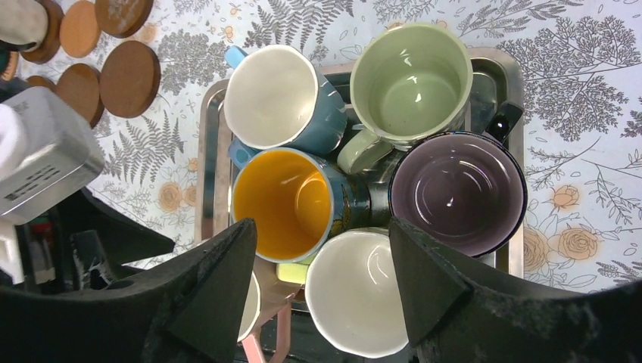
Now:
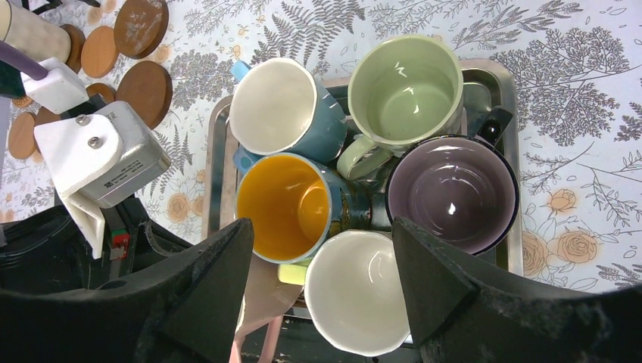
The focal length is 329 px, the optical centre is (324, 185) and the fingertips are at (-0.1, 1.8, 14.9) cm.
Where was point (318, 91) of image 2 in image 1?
[318, 81]
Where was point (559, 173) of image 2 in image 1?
[563, 169]
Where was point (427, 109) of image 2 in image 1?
[431, 100]
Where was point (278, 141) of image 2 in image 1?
[276, 134]
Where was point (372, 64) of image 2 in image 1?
[377, 52]
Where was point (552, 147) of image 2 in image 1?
[557, 142]
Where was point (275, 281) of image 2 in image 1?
[274, 278]
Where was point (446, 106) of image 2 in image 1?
[451, 99]
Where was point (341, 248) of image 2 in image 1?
[342, 248]
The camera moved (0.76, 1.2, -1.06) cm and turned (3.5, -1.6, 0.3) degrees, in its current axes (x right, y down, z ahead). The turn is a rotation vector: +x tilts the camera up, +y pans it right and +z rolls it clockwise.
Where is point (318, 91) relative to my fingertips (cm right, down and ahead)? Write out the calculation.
In image 1: (318, 81)
Lens distortion: small
Without the rotation = (318, 81) rotated by (-3.5, 1.6, -0.3) degrees = (327, 103)
Parallax in y = 103 - 91 = 12 px
Pixels from centre = 103 - 185 = -82 px
Depth = (focal length * move down - pixels from centre * move ahead) / parallax = (329 * 1.2 - (-82) * (-1.06)) / 12 = (394.8 - 86.92) / 12 = 307.88 / 12 = 25.7 cm
Right of the camera = (x - centre x) * depth / focal length = (318 - 324) * 25.7 / 329 = -0.5 cm
Down from the camera = (y - centre y) * depth / focal length = (91 - 185) * 25.7 / 329 = -7.3 cm
Offset = (right, down, depth) - fingertips = (-0.5, -7.3, 25.7) - (-0.1, 1.8, 14.9) = (-0.4, -9.1, 10.8) cm
Is that point where the fingertips would close? no
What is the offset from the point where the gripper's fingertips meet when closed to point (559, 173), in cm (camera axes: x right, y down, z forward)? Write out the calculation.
In image 1: (563, 169)
Lens distortion: small
Without the rotation = (563, 169) rotated by (-3.5, 1.6, -0.3) degrees = (577, 188)
Parallax in x = 577 - 559 = 18 px
Pixels from centre = 577 - 324 = 253 px
Depth = (focal length * move right - pixels from centre * move ahead) / parallax = (329 * 0.76 - 253 * (-1.06)) / 18 = (250.04 - (-268.18)) / 18 = 518.22 / 18 = 28.8 cm
Right of the camera ~ 20.9 cm
Down from the camera ~ -1.0 cm
Offset = (right, down, depth) - fingertips = (20.9, -1.0, 28.8) - (-0.1, 1.8, 14.9) = (21.0, -2.8, 13.9) cm
Is that point where the fingertips would close? no
